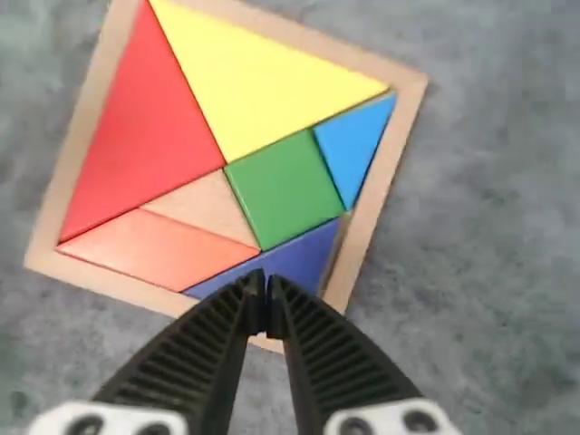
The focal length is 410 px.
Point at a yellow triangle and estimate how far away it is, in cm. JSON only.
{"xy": [254, 82], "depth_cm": 16.3}
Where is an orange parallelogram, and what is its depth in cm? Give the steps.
Pixel: (153, 250)
Opposite edges: (146, 281), (168, 219)
Apparent span = sqrt((168 - 146)**2 + (281 - 219)**2) = 66 px
True span ~ 2.6 cm
Depth = focal length * true span / apparent span = 410 * 2.6 / 66 = 16.2 cm
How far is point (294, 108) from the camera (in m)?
0.16
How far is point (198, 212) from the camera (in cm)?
16.5
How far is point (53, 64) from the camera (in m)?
0.17
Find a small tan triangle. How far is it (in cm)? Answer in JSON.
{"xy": [204, 209], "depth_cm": 16.6}
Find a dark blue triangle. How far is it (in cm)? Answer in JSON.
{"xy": [291, 257], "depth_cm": 16.5}
